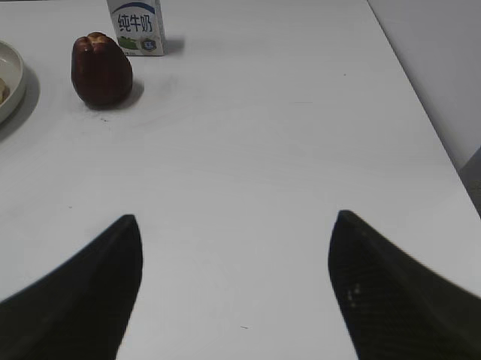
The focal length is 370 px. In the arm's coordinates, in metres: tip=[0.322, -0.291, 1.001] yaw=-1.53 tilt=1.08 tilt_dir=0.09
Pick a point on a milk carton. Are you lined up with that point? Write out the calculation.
Milk carton: pixel (137, 22)
Where the gripper would land if lowered straight down: (259, 356)
Gap right in the image ≈ -0.127 m
Gap up in the image ≈ 0.364 m
Image right, in the arm's axes = (cos(yaw), sin(yaw)) = (cos(-1.53), sin(-1.53)) = (0.041, -0.999)
Image up, in the arm's axes = (-sin(yaw), cos(yaw)) = (0.999, 0.041)
Move = gap right × image right + gap up × image up = -0.127 × (0.041, -0.999) + 0.364 × (0.999, 0.041) = (0.358, 0.142) m
Goal = tip + move = (0.322, -0.291) + (0.358, 0.142) = (0.680, -0.149) m
Length of the move = √(0.358² + 0.142²) = 0.385 m
Lined up (within 0.02 m)? 0.385 ≥ 0.02, so no
